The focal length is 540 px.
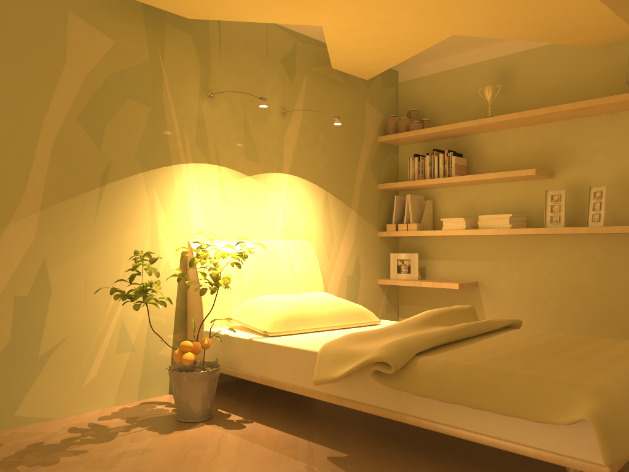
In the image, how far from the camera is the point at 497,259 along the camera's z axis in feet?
13.6

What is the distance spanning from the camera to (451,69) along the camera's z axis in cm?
445

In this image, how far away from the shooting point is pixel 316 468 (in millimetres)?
2100

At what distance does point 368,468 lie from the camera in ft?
6.89

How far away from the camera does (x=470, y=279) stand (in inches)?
170

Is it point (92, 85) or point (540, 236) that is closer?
point (92, 85)

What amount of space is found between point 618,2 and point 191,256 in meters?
2.84

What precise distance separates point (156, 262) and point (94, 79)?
1.04 meters

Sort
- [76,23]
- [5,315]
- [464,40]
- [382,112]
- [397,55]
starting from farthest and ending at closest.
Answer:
[382,112]
[464,40]
[397,55]
[76,23]
[5,315]

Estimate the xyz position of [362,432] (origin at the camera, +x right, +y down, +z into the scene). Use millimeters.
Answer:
(221, 903, 2499)

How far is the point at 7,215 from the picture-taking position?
8.38ft

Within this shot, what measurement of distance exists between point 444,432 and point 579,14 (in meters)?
2.45

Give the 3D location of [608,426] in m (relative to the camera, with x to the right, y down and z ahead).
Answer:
(0.83, 0.54, 1.54)

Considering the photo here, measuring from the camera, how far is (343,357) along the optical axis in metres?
2.28

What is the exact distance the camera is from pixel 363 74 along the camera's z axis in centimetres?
411

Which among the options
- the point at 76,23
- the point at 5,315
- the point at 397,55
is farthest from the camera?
the point at 397,55

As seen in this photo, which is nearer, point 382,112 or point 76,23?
point 76,23

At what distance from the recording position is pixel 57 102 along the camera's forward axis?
2726 mm

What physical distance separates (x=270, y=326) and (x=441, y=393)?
114 centimetres

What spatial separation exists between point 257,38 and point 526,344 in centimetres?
257

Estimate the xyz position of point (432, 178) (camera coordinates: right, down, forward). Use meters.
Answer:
(0.93, -0.45, 4.31)

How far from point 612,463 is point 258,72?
3.01 m
